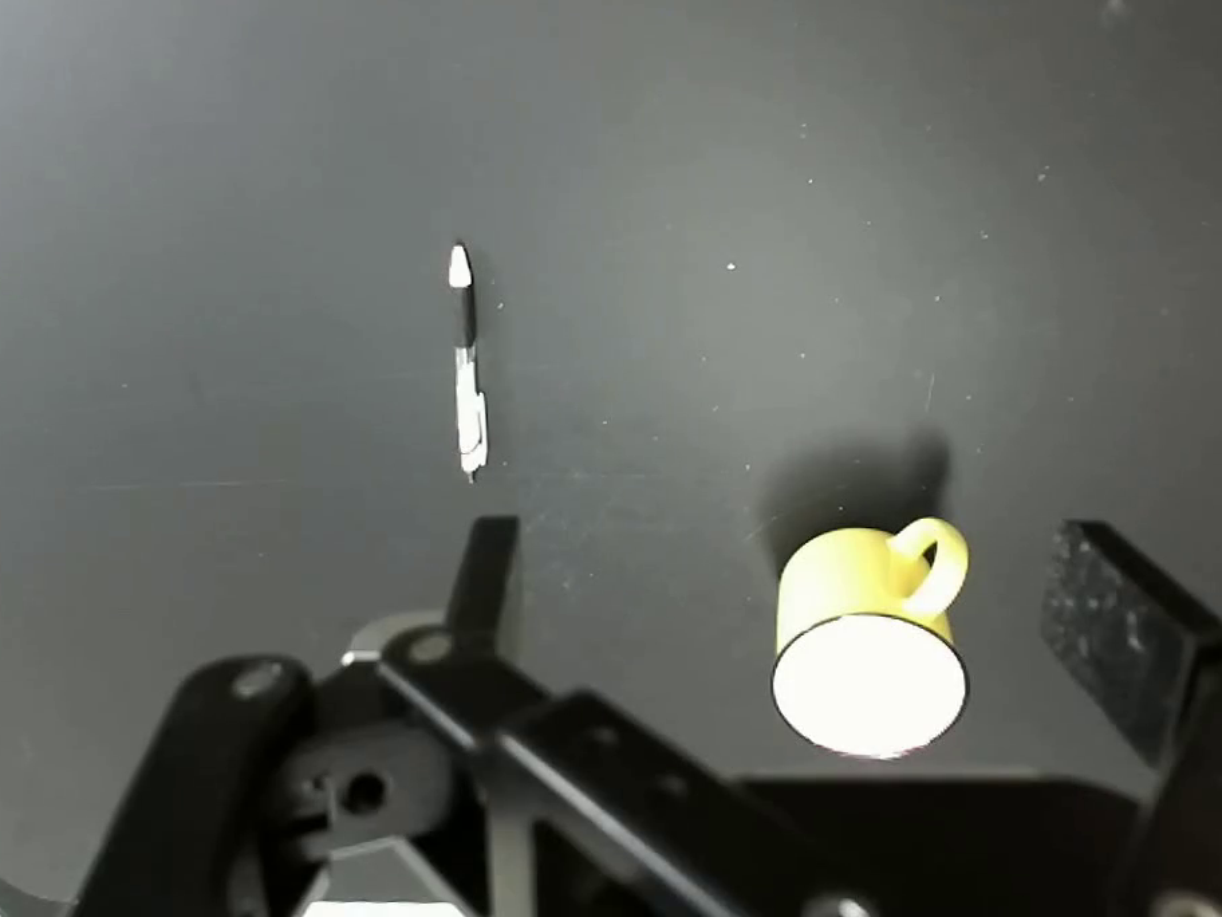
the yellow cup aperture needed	8.4 centimeters
